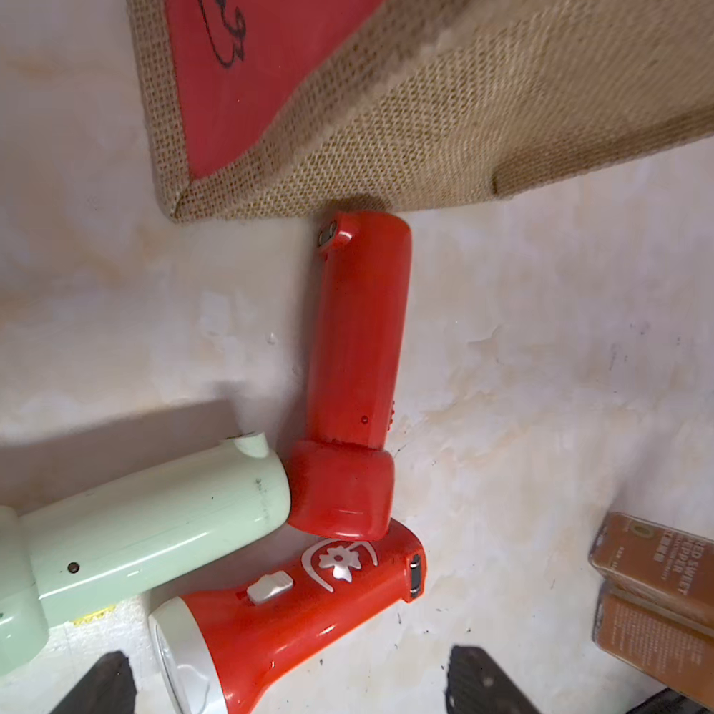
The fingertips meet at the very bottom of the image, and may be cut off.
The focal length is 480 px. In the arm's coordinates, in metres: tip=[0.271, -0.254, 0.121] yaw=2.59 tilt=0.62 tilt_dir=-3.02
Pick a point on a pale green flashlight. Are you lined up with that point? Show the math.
Pale green flashlight: pixel (128, 541)
Going straight down, the gripper lands at: (179, 558)
Error right in the image ≈ -0.016 m
Error up in the image ≈ 0.008 m
Image right, in the arm's axes = (cos(yaw), sin(yaw)) = (cos(2.59), sin(2.59)) = (-0.852, 0.524)
Image up, in the arm's axes = (-sin(yaw), cos(yaw)) = (-0.524, -0.852)
Move = error right × image right + error up × image up = -0.016 × (-0.852, 0.524) + 0.008 × (-0.524, -0.852) = (0.009, -0.015) m
Target = tip + move = (0.271, -0.254) + (0.009, -0.015) = (0.280, -0.269) m
Distance to move = √(0.009² + (-0.015)²) = 0.017 m
Lined up (within 0.02 m)? 0.017 < 0.02, so yes
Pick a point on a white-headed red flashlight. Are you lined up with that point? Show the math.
White-headed red flashlight: pixel (285, 624)
Going straight down, the gripper lands at: (179, 558)
Error right in the image ≈ 0.040 m
Error up in the image ≈ -0.032 m
Image right, in the arm's axes = (cos(yaw), sin(yaw)) = (cos(2.59), sin(2.59)) = (-0.852, 0.524)
Image up, in the arm's axes = (-sin(yaw), cos(yaw)) = (-0.524, -0.852)
Move = error right × image right + error up × image up = 0.040 × (-0.852, 0.524) + (-0.032) × (-0.524, -0.852) = (-0.017, 0.048) m
Target = tip + move = (0.271, -0.254) + (-0.017, 0.048) = (0.254, -0.206) m
Distance to move = √((-0.017)² + 0.048²) = 0.051 m
Lined up (within 0.02 m)? 0.051 ≥ 0.02, so no
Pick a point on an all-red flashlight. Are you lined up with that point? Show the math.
All-red flashlight: pixel (358, 349)
Going straight down, the gripper lands at: (179, 558)
Error right in the image ≈ 0.073 m
Error up in the image ≈ 0.064 m
Image right, in the arm's axes = (cos(yaw), sin(yaw)) = (cos(2.59), sin(2.59)) = (-0.852, 0.524)
Image up, in the arm's axes = (-sin(yaw), cos(yaw)) = (-0.524, -0.852)
Move = error right × image right + error up × image up = 0.073 × (-0.852, 0.524) + 0.064 × (-0.524, -0.852) = (-0.096, -0.016) m
Target = tip + move = (0.271, -0.254) + (-0.096, -0.016) = (0.175, -0.270) m
Distance to move = √((-0.096)² + (-0.016)²) = 0.097 m
Lined up (within 0.02 m)? 0.097 ≥ 0.02, so no
